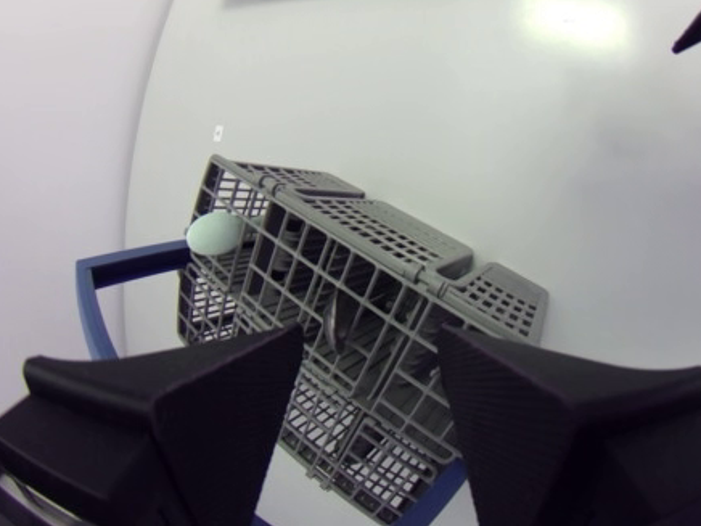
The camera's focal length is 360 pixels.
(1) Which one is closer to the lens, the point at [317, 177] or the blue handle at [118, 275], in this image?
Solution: Going with the blue handle at [118, 275].
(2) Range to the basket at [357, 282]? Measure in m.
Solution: Maybe 0.171 metres.
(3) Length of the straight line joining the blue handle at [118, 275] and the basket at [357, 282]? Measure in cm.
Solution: It's about 14.4 centimetres.
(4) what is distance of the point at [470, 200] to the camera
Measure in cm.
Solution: I'd say 24.6 centimetres.
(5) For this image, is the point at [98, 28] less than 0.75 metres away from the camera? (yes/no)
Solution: yes
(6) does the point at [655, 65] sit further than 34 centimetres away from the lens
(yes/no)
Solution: no
